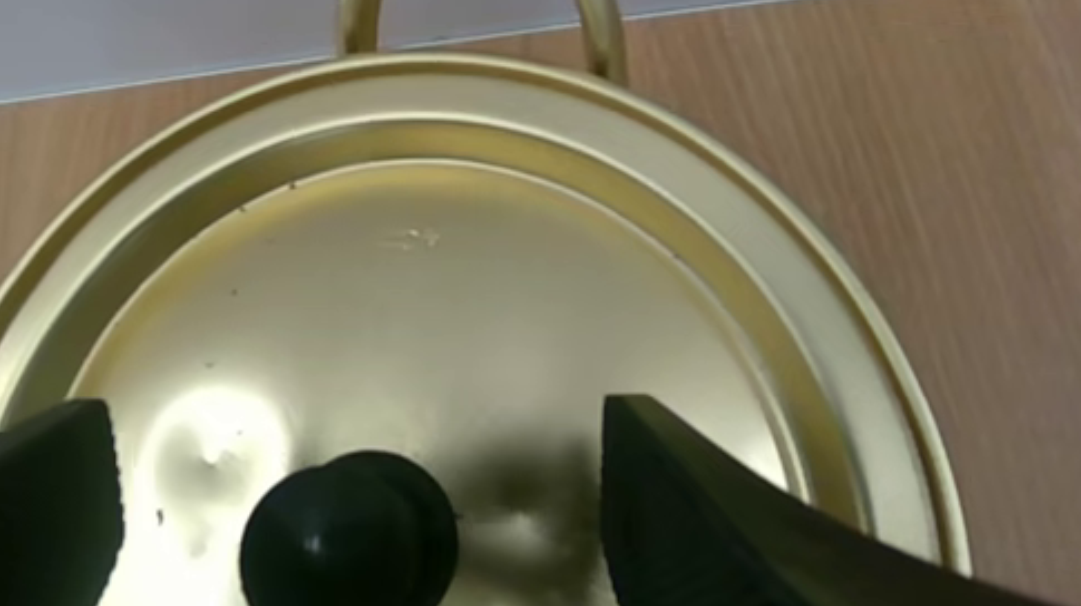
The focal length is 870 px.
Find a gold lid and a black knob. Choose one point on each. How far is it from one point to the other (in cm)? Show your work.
Gold lid: pixel (460, 272), depth ≈ 15.2 cm
Black knob: pixel (351, 549), depth ≈ 11.3 cm
Offset in the image plane ≈ 3.7 cm
Depth offset = 15.2 - 11.3 = 3.9 cm
Straight-line distance = sqrt(offset in the image plane^2 + depth offset^2) = sqrt(3.7^2 + 3.9^2) = 5.4 cm
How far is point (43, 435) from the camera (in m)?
0.100
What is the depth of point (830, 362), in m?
0.133
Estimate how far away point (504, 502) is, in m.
0.137
